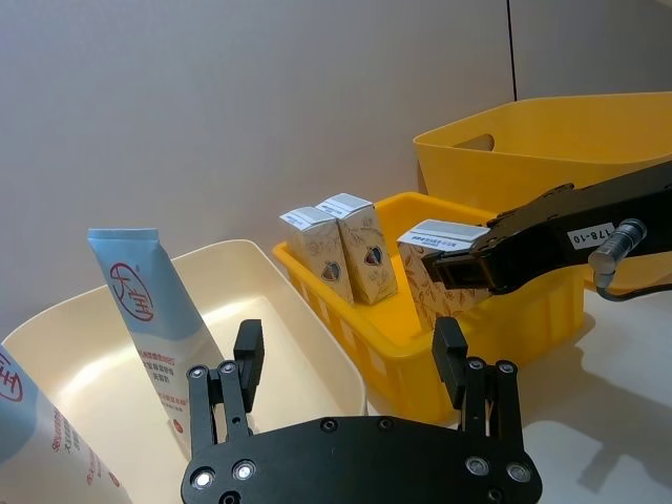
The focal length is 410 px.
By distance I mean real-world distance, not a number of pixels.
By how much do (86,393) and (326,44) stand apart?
440 mm

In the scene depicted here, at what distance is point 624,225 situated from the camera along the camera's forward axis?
167 millimetres

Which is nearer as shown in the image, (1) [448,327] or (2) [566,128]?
(1) [448,327]

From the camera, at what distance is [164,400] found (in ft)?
0.863

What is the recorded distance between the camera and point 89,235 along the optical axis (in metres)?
0.250

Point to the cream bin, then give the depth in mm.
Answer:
(289, 336), 386 mm

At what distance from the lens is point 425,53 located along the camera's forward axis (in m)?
0.501

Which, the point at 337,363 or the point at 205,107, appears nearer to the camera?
the point at 337,363

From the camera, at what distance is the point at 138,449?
0.319 m

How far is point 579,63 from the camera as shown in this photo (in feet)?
1.950

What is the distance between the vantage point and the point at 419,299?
0.320m

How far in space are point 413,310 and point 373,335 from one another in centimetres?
14.1

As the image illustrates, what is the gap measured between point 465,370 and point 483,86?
499mm

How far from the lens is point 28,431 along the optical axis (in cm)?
18.9

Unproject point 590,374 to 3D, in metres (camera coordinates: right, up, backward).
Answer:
(0.173, -0.082, -0.278)

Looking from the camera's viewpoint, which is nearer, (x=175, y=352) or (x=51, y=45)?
(x=175, y=352)

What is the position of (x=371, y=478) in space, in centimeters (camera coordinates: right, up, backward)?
(1.0, -6.0, -11.0)

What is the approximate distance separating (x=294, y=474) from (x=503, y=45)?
23.27 inches
